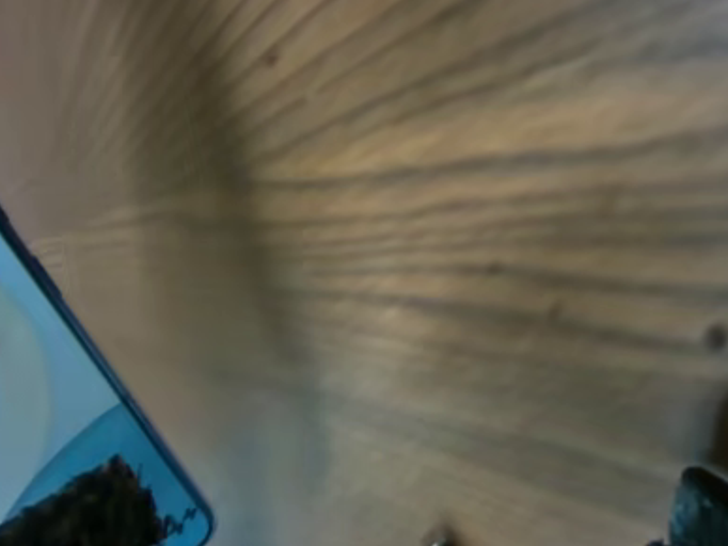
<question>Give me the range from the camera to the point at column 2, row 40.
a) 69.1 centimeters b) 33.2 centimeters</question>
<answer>b) 33.2 centimeters</answer>
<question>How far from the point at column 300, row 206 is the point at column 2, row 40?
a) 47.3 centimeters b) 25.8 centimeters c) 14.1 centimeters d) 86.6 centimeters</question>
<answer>b) 25.8 centimeters</answer>
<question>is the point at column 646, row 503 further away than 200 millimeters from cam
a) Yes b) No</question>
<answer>b) No</answer>
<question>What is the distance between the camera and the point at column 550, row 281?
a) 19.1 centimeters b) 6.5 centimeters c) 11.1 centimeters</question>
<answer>c) 11.1 centimeters</answer>
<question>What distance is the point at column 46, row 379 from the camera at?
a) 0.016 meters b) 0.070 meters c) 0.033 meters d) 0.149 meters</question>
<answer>d) 0.149 meters</answer>
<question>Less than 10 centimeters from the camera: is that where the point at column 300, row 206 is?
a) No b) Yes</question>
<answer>a) No</answer>
